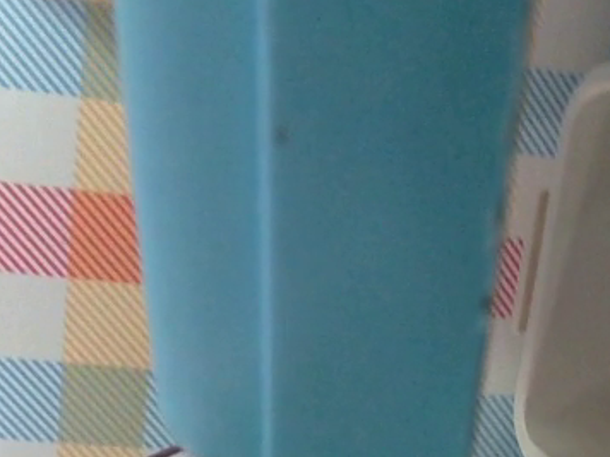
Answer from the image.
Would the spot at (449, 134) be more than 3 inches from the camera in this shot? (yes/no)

No.

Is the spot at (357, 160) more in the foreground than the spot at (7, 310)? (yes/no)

Yes.

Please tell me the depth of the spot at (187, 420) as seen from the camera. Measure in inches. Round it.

2

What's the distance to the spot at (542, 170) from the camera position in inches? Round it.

28

